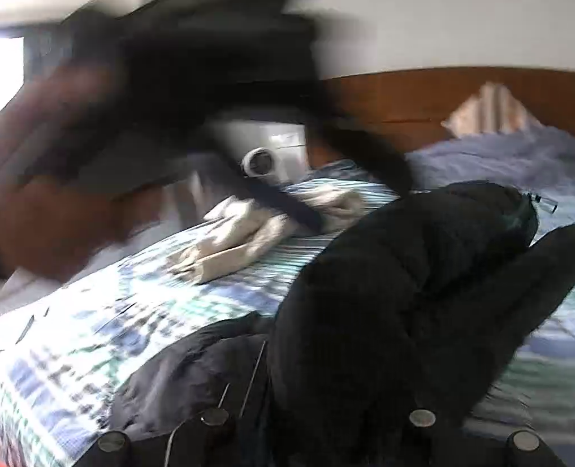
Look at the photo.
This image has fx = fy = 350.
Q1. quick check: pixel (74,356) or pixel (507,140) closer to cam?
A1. pixel (74,356)

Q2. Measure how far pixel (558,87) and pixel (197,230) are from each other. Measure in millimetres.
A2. 1730

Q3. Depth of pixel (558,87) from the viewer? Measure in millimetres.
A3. 1169

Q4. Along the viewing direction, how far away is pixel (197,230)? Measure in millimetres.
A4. 1170

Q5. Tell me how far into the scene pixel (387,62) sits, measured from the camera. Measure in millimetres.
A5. 1664

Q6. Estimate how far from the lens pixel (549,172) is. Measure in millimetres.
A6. 1066

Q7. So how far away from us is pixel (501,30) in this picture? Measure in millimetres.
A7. 1266

